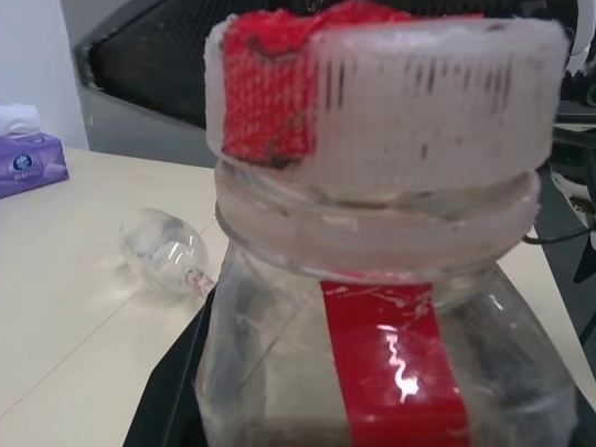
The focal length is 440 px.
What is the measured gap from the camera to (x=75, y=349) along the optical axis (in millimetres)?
337

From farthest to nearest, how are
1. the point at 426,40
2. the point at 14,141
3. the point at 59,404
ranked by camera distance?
the point at 14,141, the point at 59,404, the point at 426,40

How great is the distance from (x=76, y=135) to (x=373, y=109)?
91.4cm

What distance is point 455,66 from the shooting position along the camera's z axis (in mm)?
57

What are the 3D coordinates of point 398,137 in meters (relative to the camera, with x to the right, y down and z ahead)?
(0.014, -0.012, 0.061)

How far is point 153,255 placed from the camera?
363 mm

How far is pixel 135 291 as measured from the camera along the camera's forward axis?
15.80 inches

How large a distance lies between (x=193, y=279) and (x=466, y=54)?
1.092 feet

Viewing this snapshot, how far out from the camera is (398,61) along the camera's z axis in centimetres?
5.7

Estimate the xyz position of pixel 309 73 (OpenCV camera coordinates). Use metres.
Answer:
(0.002, -0.020, 0.060)

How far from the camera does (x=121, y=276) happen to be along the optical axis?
1.396 ft

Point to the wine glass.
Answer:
(167, 262)

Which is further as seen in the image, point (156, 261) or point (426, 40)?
point (156, 261)

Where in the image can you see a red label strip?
(403, 381)

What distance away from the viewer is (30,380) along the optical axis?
12.15 inches

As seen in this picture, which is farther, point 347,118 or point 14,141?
point 14,141

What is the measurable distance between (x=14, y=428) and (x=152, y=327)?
11.4 centimetres

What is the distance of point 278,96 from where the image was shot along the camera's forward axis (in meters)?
0.062
